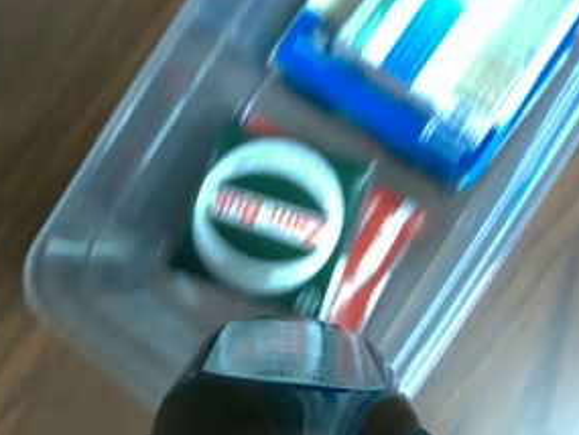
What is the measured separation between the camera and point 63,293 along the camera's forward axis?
319 mm

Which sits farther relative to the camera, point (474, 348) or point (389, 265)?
point (474, 348)

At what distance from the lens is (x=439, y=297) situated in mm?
301

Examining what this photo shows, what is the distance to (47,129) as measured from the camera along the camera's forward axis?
33.1 cm

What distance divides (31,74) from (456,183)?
0.714ft

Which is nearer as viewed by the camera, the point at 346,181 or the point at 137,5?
the point at 346,181

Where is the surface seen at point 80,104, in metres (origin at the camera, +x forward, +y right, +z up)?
(0.331, -0.106, 0.057)

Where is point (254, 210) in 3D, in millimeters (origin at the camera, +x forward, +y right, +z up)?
(246, -13, 3)

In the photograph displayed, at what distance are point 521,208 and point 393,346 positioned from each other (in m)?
0.085

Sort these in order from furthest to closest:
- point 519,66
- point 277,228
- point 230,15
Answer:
1. point 230,15
2. point 519,66
3. point 277,228

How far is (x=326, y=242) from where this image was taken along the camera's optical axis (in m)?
0.246

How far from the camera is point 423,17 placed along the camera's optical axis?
273mm

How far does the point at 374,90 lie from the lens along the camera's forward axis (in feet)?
0.915

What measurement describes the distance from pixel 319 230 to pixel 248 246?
0.027m

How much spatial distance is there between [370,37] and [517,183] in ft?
0.311

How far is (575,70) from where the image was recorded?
0.304m

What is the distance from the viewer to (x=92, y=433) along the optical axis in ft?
1.026

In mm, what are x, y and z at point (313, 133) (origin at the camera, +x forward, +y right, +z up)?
(311, 11, 39)

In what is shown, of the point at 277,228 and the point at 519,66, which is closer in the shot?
the point at 277,228

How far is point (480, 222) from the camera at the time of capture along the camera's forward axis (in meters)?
0.302

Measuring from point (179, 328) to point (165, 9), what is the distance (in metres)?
0.158

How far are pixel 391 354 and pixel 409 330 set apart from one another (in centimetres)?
1.4

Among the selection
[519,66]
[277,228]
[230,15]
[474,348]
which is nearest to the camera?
[277,228]
